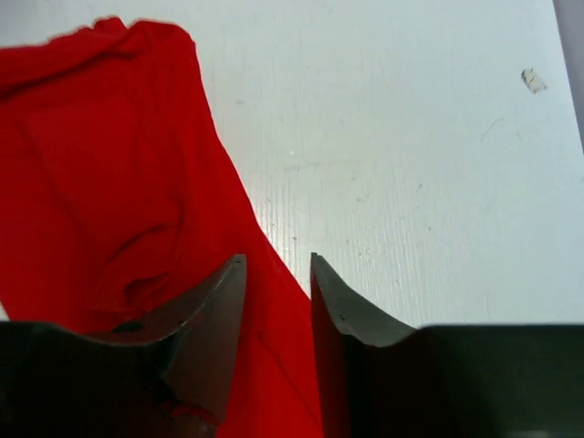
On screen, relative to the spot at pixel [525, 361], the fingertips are higher.
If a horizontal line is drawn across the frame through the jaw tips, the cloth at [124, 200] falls above it.
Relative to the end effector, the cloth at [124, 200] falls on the left.
